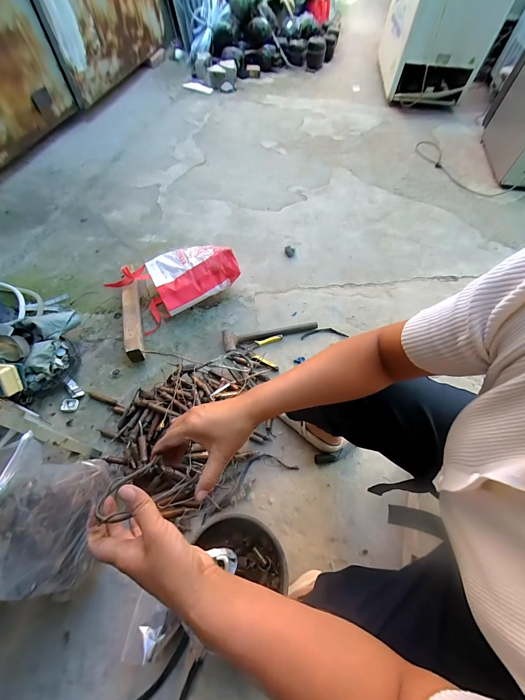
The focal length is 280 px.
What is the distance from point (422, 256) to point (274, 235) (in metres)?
0.72

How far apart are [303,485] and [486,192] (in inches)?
75.43

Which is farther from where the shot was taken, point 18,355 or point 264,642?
point 18,355

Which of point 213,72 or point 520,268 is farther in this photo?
point 213,72

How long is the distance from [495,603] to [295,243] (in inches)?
53.67

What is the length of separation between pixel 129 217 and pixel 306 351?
1.16 metres

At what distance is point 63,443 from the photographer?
2.186ft

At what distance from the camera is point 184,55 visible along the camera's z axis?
6.314 ft

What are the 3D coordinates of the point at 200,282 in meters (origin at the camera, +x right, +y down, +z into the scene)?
(-0.228, -0.251, 1.040)

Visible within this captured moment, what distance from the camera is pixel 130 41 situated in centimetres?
167.3

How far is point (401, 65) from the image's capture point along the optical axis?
5.822ft

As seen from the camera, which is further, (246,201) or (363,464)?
(246,201)

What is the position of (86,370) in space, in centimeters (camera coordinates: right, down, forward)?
(-60.1, 6.8, 95.8)

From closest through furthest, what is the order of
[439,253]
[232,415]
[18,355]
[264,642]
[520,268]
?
1. [520,268]
2. [264,642]
3. [232,415]
4. [18,355]
5. [439,253]

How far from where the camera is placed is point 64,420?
34.62 inches

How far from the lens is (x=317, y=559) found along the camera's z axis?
28.18 inches

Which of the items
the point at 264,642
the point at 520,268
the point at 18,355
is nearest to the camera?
the point at 520,268

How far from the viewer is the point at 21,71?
1.25m

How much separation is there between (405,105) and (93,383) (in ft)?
8.33

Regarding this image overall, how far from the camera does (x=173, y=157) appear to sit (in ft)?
5.15

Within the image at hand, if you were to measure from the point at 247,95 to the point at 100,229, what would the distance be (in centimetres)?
132.8

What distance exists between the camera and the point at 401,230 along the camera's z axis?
145.4 cm

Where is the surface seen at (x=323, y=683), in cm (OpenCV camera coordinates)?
(4.9, 27.0, 22.7)
